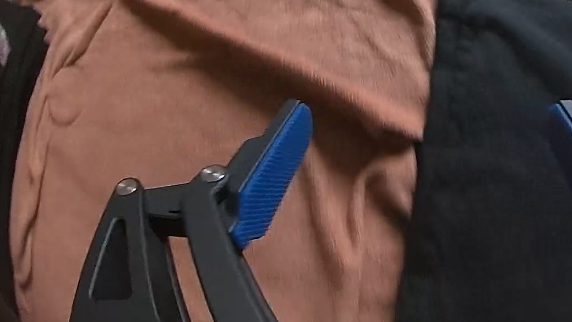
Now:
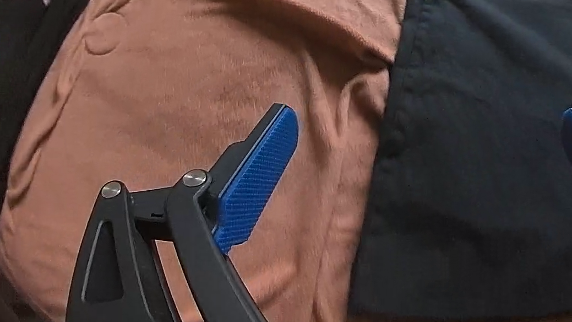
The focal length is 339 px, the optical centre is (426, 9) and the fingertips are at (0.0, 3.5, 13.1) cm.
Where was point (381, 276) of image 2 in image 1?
out of view
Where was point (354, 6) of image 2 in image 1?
[364, 46]
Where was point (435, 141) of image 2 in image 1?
[479, 252]
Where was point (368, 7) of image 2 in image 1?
[384, 47]
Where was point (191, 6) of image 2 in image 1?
[153, 56]
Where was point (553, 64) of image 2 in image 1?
out of view
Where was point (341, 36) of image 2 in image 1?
[346, 108]
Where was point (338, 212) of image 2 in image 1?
out of view
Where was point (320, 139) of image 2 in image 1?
[330, 256]
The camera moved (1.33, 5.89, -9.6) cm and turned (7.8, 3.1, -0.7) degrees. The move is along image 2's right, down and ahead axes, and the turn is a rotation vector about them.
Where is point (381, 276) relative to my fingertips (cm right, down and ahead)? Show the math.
Same point in image 1: out of view, so can't triangulate
Depth ≈ 15.9 cm
Right of the camera ≈ -2.8 cm
Down from the camera ≈ 16.4 cm
Offset = (right, down, depth) − fingertips = (-2.8, 16.4, 15.9) − (0.0, 3.5, 13.1) = (-2.8, 12.9, 2.8) cm
Would closing now pinch that exact spot? no
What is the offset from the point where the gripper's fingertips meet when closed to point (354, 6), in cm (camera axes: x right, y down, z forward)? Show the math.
Same point in image 1: (364, 46)
Lens distortion: small
With the camera's turn undone = (364, 46) rotated by (-7.8, -3.1, 0.7) degrees = (342, 94)
Disparity in y = 94 − 6 = 88 px
Pixels from centre = 94 − 9 = 85 px
Depth = (focal length × move down − pixels from centre × move ahead) ÷ disparity = (339 × 5.89 − 85 × (-9.6)) ÷ 88 = (1996.71 − (-816)) ÷ 88 = 2812.71 ÷ 88 = 32.0 cm
Right of the camera = (x − centre x) × depth ÷ focal length = (354 − 426) × 32.0 ÷ 339 = -6.8 cm
Down from the camera = (y − centre y) × depth ÷ focal length = (6 − 9) × 32.0 ÷ 339 = -0.3 cm
Offset = (right, down, depth) − fingertips = (-6.8, -0.3, 32.0) − (0.0, 3.5, 13.1) = (-6.8, -3.8, 18.9) cm
Would closing now pinch that exact spot? no
